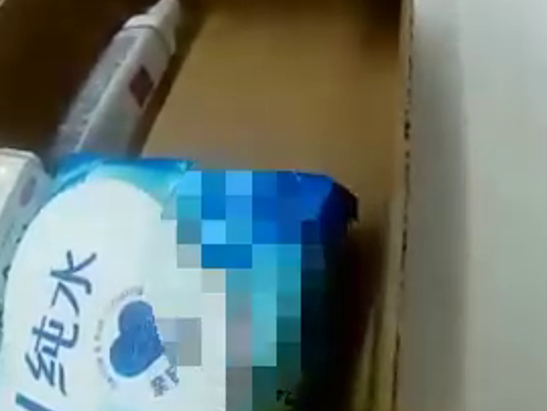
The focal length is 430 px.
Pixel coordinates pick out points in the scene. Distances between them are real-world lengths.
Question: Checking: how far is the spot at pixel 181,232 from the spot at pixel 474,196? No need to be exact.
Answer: 11 cm

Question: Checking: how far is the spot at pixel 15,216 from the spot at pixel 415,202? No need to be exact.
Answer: 14 cm

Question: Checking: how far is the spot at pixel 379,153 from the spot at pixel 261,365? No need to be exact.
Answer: 10 cm

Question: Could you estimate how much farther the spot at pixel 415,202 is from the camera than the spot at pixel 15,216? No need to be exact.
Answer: 4 cm

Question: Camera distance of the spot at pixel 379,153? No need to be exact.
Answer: 16 cm

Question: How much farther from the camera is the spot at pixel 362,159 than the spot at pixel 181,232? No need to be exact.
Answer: 7 cm

